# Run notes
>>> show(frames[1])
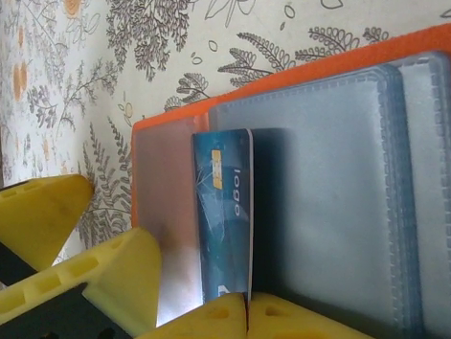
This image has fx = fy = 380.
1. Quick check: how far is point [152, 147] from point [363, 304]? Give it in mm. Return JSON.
{"answer_mm": 107}
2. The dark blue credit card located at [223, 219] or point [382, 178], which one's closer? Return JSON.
{"answer": "point [382, 178]"}
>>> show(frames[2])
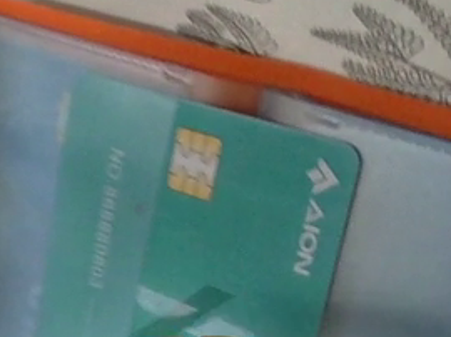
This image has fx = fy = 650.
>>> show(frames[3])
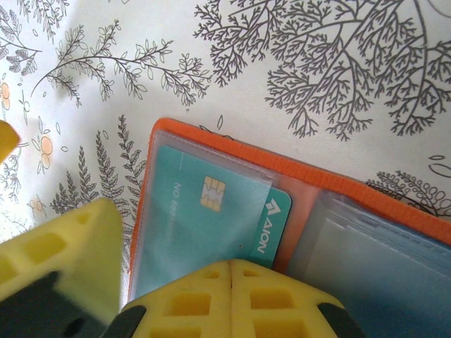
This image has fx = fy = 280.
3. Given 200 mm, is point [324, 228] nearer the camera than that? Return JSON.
{"answer": true}
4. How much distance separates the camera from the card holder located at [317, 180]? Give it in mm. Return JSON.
{"answer_mm": 80}
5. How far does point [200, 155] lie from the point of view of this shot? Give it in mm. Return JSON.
{"answer_mm": 97}
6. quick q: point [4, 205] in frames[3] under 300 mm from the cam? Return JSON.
{"answer": true}
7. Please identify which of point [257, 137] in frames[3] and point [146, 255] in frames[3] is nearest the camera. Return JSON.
{"answer": "point [257, 137] in frames[3]"}
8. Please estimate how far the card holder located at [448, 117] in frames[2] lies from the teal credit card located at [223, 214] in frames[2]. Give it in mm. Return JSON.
{"answer_mm": 40}
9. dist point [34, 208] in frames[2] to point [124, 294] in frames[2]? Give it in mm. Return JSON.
{"answer_mm": 27}
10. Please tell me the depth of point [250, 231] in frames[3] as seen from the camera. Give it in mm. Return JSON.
{"answer_mm": 90}
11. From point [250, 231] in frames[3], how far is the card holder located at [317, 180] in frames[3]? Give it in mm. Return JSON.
{"answer_mm": 27}
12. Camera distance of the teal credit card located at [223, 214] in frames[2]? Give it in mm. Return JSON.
{"answer_mm": 113}
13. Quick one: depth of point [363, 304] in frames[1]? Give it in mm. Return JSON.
{"answer_mm": 75}
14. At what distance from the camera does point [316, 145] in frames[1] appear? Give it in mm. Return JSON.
{"answer_mm": 82}
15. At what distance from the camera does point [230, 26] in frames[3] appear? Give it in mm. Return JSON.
{"answer_mm": 90}
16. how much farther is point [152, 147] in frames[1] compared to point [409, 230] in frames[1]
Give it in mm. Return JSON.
{"answer_mm": 90}
